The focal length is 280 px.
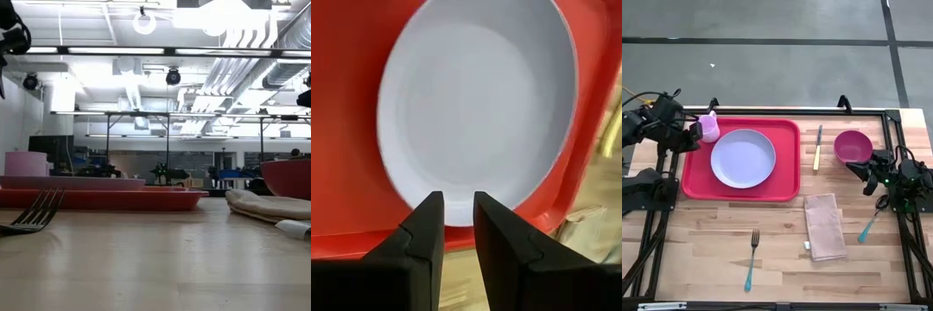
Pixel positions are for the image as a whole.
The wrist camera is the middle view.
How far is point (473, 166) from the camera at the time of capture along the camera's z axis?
33.7 centimetres

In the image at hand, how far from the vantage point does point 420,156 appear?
0.935 ft

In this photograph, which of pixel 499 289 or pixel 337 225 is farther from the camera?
pixel 337 225

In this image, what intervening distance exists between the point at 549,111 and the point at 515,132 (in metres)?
0.050

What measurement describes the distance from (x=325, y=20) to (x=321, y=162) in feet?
0.383

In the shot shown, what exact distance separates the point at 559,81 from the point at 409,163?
207 millimetres

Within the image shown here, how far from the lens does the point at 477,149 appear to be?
0.334 meters

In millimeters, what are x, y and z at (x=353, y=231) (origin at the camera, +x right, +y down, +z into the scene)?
(-116, 78, 275)

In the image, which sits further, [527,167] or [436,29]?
[527,167]

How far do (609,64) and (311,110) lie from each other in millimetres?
397

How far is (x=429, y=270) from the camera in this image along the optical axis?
6.2cm

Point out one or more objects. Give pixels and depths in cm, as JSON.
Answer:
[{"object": "plate", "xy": [478, 95], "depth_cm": 31.1}]

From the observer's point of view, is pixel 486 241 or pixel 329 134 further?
pixel 329 134

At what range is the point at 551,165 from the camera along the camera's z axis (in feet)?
1.202

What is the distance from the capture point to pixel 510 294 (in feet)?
0.225

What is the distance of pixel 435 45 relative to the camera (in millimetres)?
262

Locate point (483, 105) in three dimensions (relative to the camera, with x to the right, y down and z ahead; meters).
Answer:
(0.018, -0.056, 0.320)

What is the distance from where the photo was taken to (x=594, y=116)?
0.432 meters
